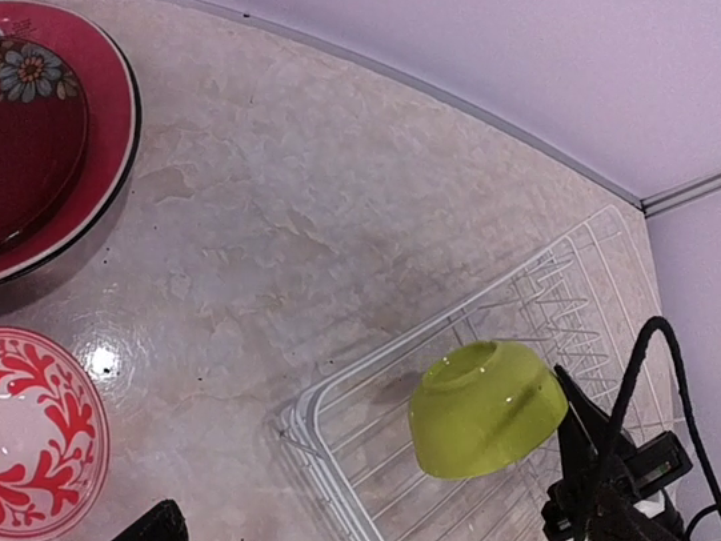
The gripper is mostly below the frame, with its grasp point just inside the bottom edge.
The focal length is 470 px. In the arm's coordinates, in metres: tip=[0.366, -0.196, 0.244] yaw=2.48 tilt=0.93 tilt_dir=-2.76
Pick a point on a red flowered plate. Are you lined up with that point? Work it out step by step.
Red flowered plate: pixel (31, 441)
Spot straight below the gripper: (189, 468)
Gap right in the picture ≈ -0.104 m
Gap up in the picture ≈ 0.009 m
Picture right, in the arm's axes = (cos(yaw), sin(yaw)) = (cos(2.48), sin(2.48)) = (-0.789, 0.614)
Picture up, in the arm's axes = (-sin(yaw), cos(yaw)) = (-0.614, -0.789)
Move = gap right × picture right + gap up × picture up = -0.104 × (-0.789, 0.614) + 0.009 × (-0.614, -0.789) = (0.077, -0.071) m
Goal = tip + move = (0.366, -0.196) + (0.077, -0.071) = (0.443, -0.267) m
Distance to move = √(0.077² + (-0.071)²) = 0.105 m
Lined up (within 0.02 m)? 0.105 ≥ 0.02, so no
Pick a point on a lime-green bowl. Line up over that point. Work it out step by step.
Lime-green bowl: pixel (488, 401)
Spot straight below the gripper: (189, 468)
Gap right in the picture ≈ 0.138 m
Gap up in the picture ≈ 0.041 m
Picture right, in the arm's axes = (cos(yaw), sin(yaw)) = (cos(2.48), sin(2.48)) = (-0.789, 0.614)
Picture up, in the arm's axes = (-sin(yaw), cos(yaw)) = (-0.614, -0.789)
Move = gap right × picture right + gap up × picture up = 0.138 × (-0.789, 0.614) + 0.041 × (-0.614, -0.789) = (-0.134, 0.052) m
Goal = tip + move = (0.366, -0.196) + (-0.134, 0.052) = (0.232, -0.144) m
Distance to move = √((-0.134)² + 0.052²) = 0.144 m
Lined up already (within 0.02 m)? 0.144 ≥ 0.02, so no
